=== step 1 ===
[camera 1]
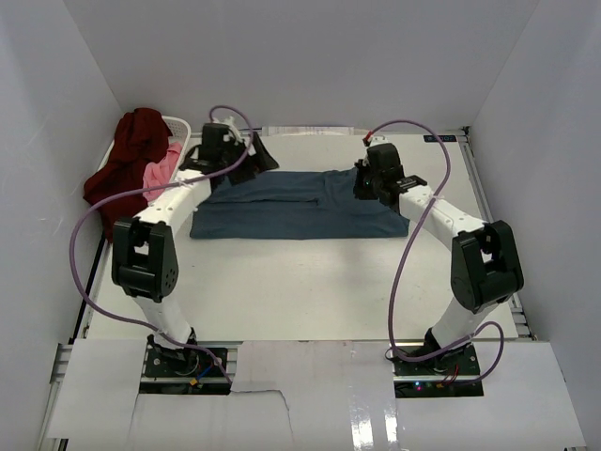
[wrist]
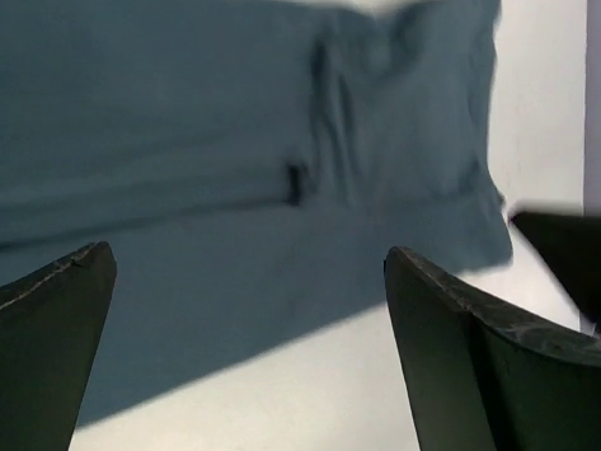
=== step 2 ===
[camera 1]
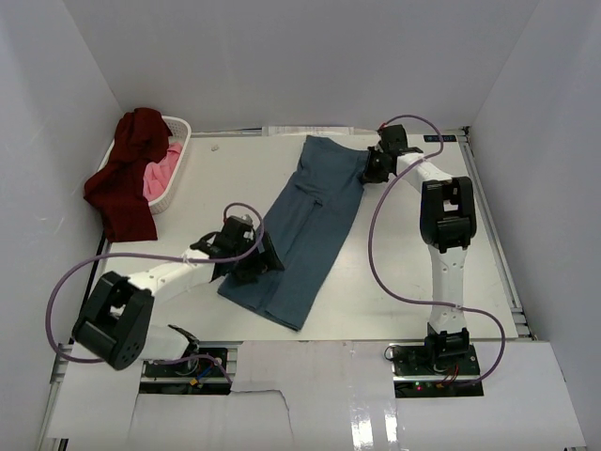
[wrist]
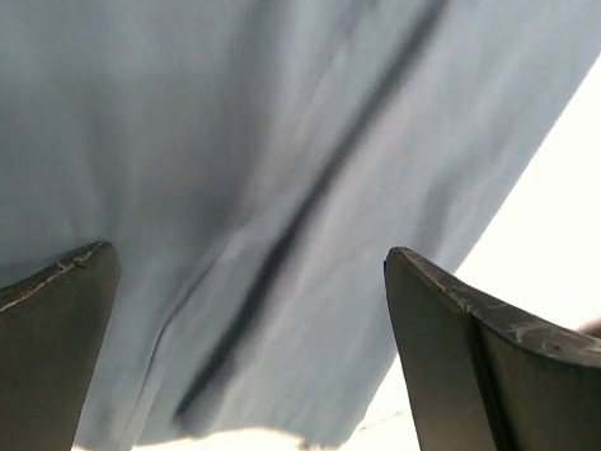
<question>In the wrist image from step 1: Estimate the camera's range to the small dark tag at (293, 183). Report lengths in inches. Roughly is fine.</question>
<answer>14 inches</answer>
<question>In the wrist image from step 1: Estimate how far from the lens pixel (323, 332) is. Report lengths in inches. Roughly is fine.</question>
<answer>16 inches</answer>
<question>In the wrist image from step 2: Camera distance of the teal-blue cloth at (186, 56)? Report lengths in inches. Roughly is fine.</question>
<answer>5 inches</answer>
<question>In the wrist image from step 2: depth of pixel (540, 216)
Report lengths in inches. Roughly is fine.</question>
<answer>12 inches</answer>
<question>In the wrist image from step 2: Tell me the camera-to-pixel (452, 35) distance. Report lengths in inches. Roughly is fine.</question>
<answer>7 inches</answer>
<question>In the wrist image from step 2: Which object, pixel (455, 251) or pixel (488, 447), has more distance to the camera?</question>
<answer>pixel (455, 251)</answer>
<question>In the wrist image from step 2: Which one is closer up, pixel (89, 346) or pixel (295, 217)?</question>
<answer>pixel (89, 346)</answer>
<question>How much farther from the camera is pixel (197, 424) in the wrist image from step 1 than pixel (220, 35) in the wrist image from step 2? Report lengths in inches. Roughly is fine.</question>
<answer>8 inches</answer>
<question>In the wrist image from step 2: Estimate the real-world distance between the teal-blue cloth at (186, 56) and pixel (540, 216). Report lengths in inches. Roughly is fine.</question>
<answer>10 inches</answer>
